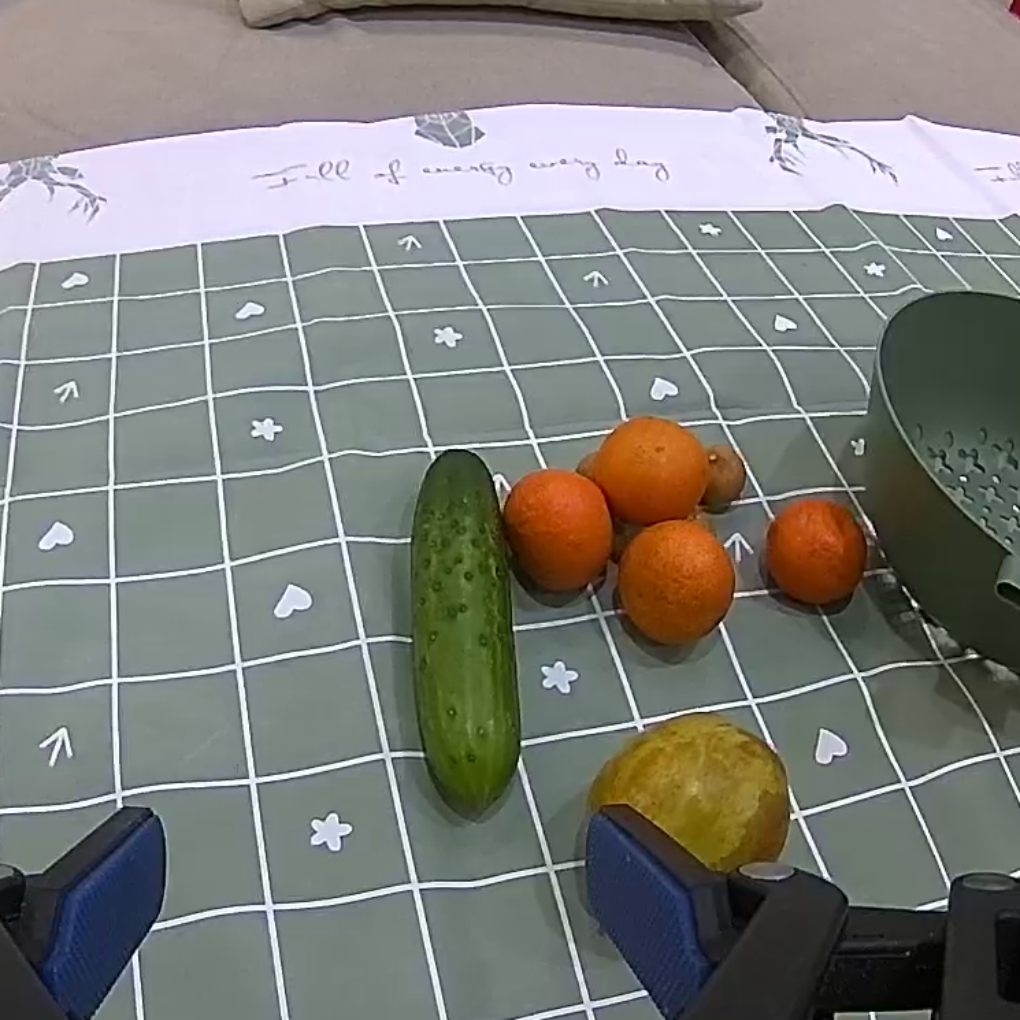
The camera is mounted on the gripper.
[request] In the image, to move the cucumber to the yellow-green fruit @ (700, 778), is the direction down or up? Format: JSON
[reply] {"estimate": "down"}
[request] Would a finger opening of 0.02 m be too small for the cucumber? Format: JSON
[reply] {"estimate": true}
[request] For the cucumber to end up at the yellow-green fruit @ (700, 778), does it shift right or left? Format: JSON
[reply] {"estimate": "right"}
